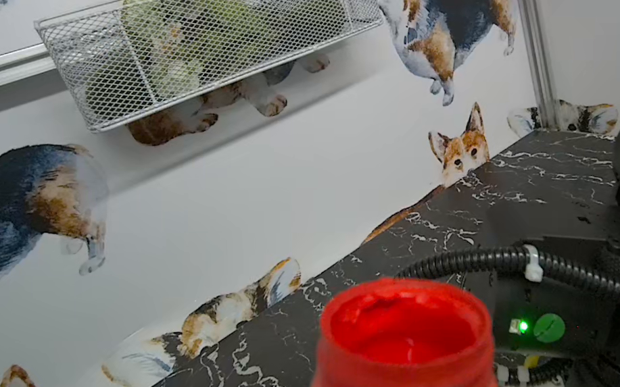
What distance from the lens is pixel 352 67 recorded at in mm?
778

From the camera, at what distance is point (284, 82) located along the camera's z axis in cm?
74.2

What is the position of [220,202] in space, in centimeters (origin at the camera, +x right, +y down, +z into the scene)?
(-12.6, 1.0, 73.8)

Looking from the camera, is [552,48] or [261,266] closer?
[261,266]

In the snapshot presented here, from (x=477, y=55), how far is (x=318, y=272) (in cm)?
50.8

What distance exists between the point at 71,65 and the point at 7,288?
28.6cm

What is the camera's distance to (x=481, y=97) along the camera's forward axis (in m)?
0.888

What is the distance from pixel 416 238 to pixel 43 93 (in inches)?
21.20

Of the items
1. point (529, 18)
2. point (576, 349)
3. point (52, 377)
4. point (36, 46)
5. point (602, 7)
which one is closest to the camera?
point (576, 349)

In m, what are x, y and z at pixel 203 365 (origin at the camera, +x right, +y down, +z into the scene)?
(-0.135, 0.216, 0.689)

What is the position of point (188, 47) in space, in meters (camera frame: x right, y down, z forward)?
(-0.134, -0.161, 0.558)

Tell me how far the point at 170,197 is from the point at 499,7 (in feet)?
2.308

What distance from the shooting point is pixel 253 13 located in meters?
0.578

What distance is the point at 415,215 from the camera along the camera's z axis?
2.643ft

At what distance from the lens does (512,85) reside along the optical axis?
911 millimetres

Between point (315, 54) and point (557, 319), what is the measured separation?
0.630 m

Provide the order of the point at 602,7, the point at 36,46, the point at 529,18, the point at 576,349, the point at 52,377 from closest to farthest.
the point at 576,349 < the point at 36,46 < the point at 52,377 < the point at 602,7 < the point at 529,18

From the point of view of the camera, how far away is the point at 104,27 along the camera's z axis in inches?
20.89

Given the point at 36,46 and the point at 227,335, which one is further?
the point at 227,335

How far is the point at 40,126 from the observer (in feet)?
2.094

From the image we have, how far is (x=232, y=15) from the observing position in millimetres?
568

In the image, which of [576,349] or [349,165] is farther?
[349,165]

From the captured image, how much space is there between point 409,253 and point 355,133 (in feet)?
0.731
